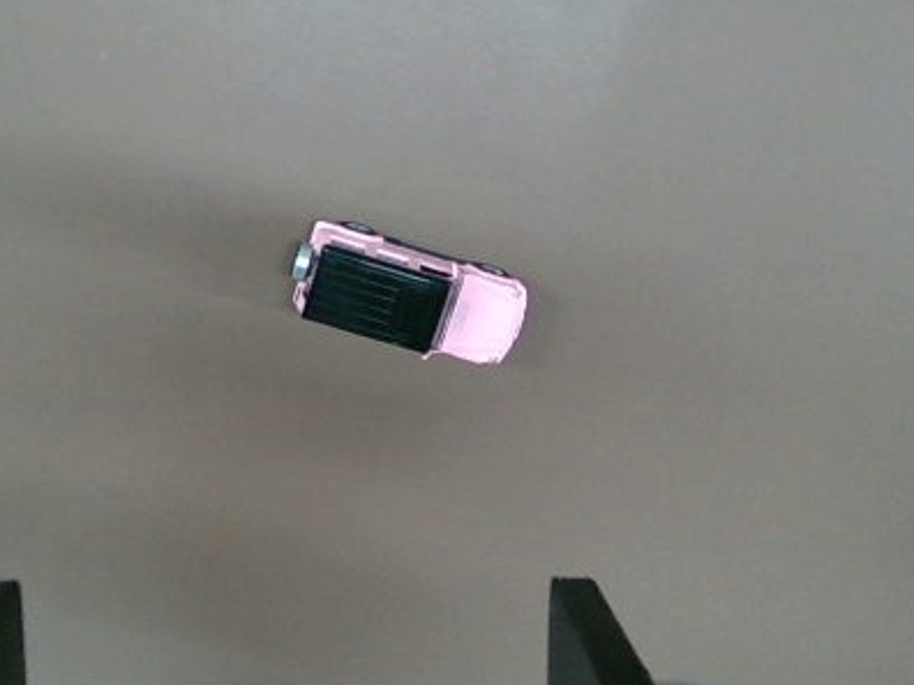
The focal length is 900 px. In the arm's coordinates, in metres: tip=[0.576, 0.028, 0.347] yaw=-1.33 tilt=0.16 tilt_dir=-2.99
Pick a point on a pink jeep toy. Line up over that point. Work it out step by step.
Pink jeep toy: pixel (370, 284)
Where the gripper would land: (332, 230)
Offset right in the picture: about 0.020 m
Offset up in the picture: about -0.024 m
Picture right, in the arm's axes = (cos(yaw), sin(yaw)) = (cos(-1.33), sin(-1.33)) = (0.238, -0.971)
Picture up, in the arm's axes = (-sin(yaw), cos(yaw)) = (0.971, 0.238)
Move = offset right * picture right + offset up * picture up = 0.020 * (0.238, -0.971) + (-0.024) * (0.971, 0.238) = (-0.019, -0.025) m
Goal = tip + move = (0.576, 0.028) + (-0.019, -0.025) = (0.557, 0.003) m
Length of the move = sqrt((-0.019)^2 + (-0.025)^2) = 0.031 m
Lined up already (within 0.02 m)? 0.031 >= 0.02, so no
